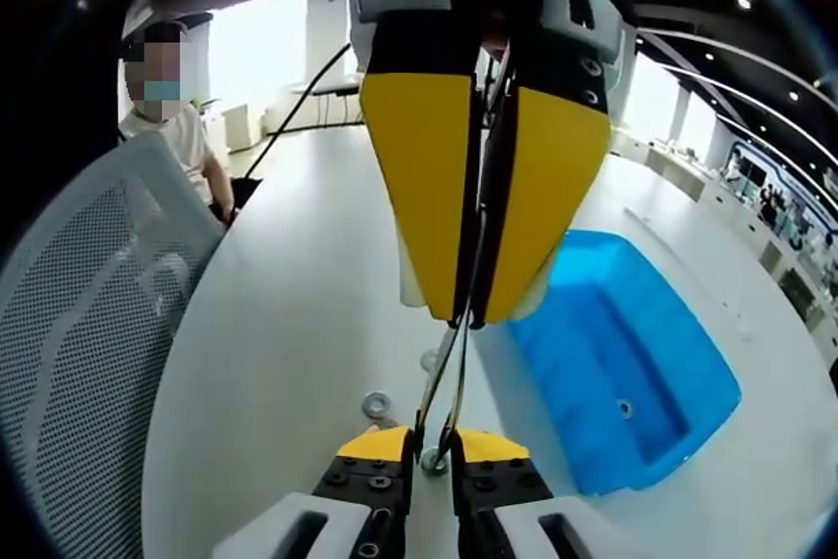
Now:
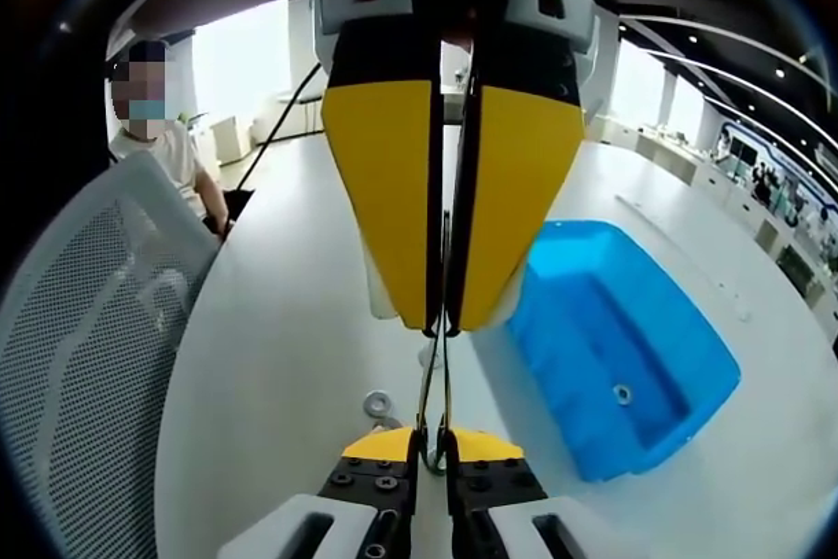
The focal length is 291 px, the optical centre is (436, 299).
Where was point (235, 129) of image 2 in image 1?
[246, 117]
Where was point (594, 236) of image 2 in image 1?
[602, 247]
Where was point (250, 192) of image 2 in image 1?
[258, 181]
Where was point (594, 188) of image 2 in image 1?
[603, 199]
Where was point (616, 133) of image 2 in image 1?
[626, 146]
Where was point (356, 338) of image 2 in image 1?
[358, 335]
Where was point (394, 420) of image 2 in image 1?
[392, 421]
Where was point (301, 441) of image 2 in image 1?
[296, 437]
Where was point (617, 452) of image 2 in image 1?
[617, 466]
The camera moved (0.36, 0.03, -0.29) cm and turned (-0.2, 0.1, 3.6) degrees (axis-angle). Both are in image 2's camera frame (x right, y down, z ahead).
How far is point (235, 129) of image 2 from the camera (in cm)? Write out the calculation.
In image 1: (246, 117)
Lens distortion: too large to triangulate
Depth ≈ 260.0 cm
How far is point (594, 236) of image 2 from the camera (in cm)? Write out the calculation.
In image 1: (602, 247)
Lens distortion: too large to triangulate
Depth ≈ 20.8 cm
